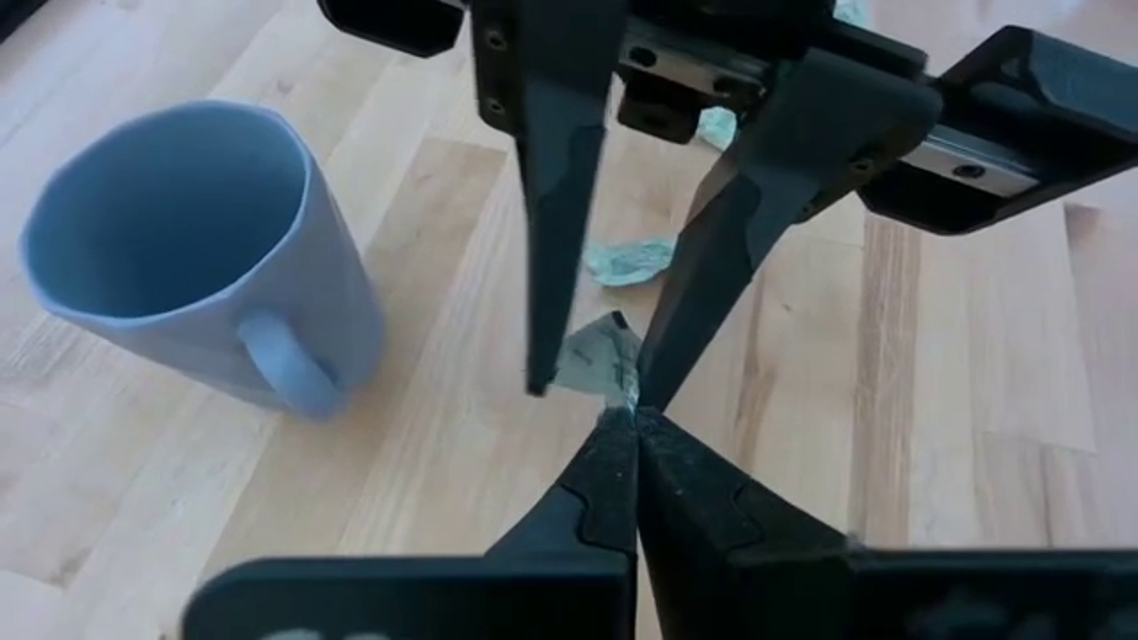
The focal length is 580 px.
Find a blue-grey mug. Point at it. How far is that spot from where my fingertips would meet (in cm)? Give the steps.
Where the fingertips would meet: pixel (627, 427), depth ≈ 11.0 cm
Blue-grey mug: pixel (187, 249), depth ≈ 21.4 cm
Forward = object depth − fingertip depth = 21.4 − 11.0 = 10.4 cm
Right of the fingertips ≈ -15.5 cm
Down from the fingertips ≈ -4.8 cm
Straight-line distance = √(forward² + right² + down²) = √(10.4² + (-15.5)² + (-4.8)²) = 19.3 cm
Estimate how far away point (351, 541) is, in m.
0.221
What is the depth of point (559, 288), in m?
0.112
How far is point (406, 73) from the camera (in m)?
0.345
